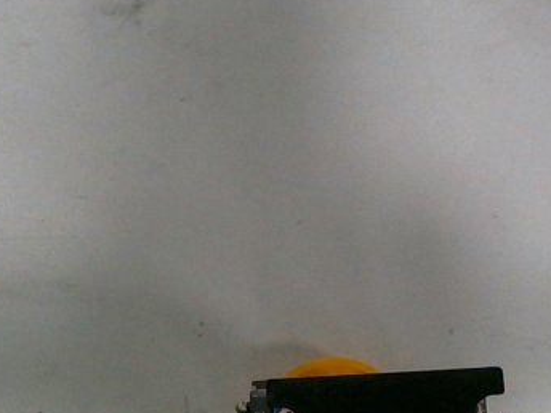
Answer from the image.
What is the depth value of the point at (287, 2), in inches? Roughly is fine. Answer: 8
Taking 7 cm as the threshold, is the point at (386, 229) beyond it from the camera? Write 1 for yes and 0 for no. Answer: 1
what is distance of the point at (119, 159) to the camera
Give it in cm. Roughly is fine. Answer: 18
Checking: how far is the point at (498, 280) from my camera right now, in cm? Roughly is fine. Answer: 17
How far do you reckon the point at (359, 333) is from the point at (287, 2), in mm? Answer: 102
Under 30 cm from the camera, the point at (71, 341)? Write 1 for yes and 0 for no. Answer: 1
